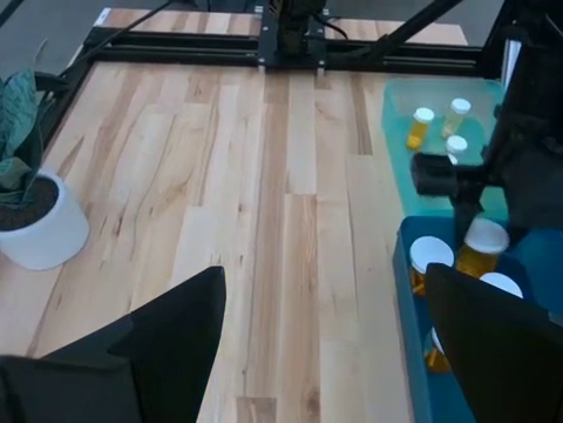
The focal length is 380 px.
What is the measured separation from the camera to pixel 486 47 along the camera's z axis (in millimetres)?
675

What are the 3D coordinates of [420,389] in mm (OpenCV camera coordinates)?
(130, 167, 350)

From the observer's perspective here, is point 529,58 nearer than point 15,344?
Yes

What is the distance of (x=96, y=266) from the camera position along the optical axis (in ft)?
1.521

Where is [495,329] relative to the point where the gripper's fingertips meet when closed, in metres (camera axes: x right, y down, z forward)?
(0.030, 0.003, -0.036)

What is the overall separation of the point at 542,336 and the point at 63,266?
0.507 metres

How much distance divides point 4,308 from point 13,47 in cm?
240.2

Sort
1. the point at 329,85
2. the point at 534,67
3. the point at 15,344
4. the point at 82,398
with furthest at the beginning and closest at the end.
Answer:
the point at 329,85
the point at 15,344
the point at 534,67
the point at 82,398

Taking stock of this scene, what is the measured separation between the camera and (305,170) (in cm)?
56.3

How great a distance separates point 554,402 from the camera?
60mm

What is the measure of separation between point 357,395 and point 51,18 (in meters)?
2.874

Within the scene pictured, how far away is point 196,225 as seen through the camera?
19.77 inches

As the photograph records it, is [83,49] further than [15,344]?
Yes

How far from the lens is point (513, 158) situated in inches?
12.90

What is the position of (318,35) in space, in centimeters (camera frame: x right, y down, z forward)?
(7.0, -33.0, 71.4)

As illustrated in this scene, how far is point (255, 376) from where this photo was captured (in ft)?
1.287

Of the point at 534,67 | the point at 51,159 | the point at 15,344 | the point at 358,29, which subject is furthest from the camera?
the point at 358,29

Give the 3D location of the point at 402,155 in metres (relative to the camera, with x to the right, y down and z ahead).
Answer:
(0.181, -0.083, 0.561)

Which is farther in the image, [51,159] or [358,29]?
[358,29]

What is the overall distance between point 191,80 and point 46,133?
0.822 ft

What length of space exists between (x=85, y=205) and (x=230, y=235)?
205 millimetres

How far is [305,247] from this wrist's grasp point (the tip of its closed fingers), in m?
0.379

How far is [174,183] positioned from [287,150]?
176 mm

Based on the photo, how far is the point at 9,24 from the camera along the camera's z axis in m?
2.340

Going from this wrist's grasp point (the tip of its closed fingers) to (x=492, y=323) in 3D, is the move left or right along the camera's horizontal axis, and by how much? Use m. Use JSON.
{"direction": "right", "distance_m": 0.030}

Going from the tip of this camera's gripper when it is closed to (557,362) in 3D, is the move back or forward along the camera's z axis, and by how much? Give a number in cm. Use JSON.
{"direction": "back", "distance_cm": 5.1}

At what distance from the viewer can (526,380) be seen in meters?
0.066
